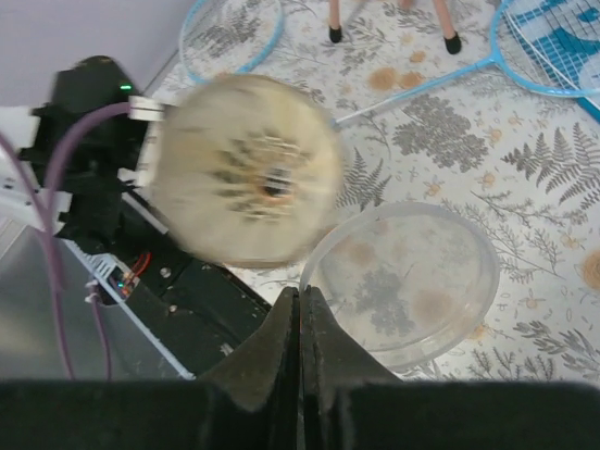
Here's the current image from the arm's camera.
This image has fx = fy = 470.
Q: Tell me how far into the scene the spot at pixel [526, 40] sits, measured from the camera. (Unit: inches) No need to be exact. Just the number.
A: 22
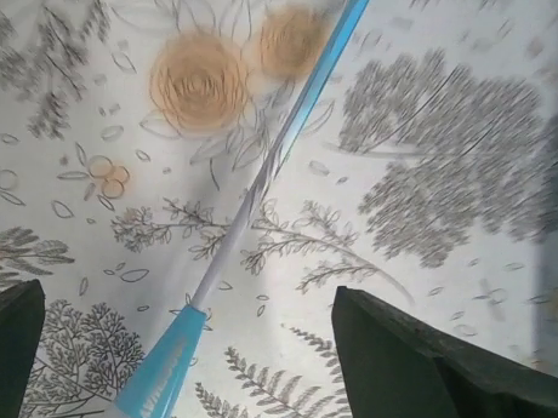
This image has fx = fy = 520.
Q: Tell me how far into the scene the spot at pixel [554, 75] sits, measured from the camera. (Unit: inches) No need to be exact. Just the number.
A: 10
